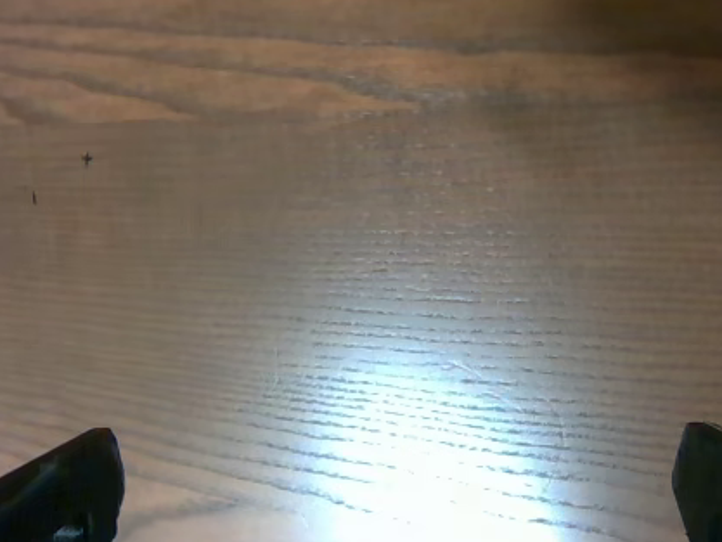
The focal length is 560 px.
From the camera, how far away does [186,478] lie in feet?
0.903

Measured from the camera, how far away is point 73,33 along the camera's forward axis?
0.265 metres

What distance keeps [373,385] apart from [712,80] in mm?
171

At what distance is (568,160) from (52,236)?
0.242 metres

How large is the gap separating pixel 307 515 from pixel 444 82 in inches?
7.73

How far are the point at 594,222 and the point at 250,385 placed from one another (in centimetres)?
16.2

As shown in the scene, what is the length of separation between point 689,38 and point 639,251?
7.5 cm

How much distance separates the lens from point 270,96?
9.35 inches

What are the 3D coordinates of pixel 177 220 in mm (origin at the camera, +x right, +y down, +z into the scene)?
(-83, -23, 259)

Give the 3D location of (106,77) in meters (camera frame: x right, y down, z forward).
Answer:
(-0.116, -0.089, 0.262)

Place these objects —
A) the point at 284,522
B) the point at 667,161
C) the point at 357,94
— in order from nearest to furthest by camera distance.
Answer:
the point at 667,161 < the point at 357,94 < the point at 284,522

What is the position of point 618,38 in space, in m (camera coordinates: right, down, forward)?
(0.092, -0.082, 0.193)

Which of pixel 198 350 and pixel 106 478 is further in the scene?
pixel 198 350

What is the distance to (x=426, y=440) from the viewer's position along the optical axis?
23.4 cm

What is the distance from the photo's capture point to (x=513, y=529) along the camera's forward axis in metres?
0.227

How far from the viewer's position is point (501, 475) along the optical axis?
226 millimetres

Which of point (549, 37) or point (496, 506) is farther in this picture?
point (496, 506)

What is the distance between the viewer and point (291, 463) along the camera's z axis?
0.839ft

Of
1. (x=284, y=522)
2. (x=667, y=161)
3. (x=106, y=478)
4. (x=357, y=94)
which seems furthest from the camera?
(x=284, y=522)

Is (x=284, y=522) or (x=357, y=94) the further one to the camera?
(x=284, y=522)

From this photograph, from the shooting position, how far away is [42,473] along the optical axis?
7.8 cm

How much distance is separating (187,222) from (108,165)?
0.162 feet

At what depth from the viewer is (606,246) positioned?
20.3 cm
